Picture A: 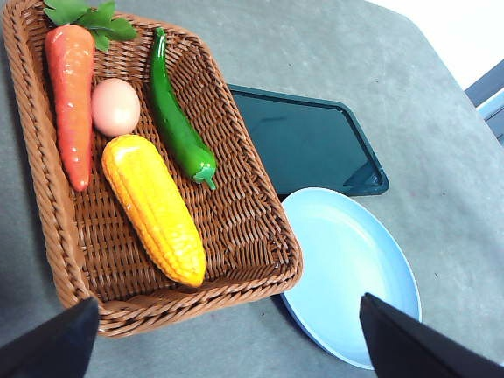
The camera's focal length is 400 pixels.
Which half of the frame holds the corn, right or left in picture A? Left
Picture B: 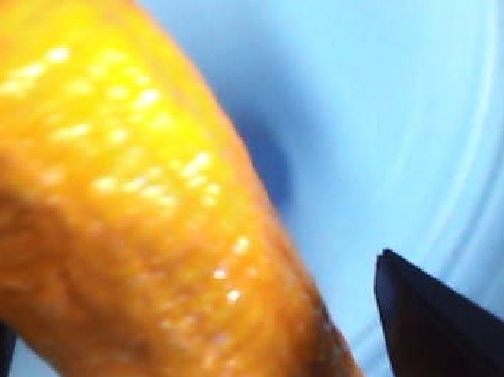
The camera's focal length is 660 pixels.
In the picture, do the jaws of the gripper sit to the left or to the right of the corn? Right
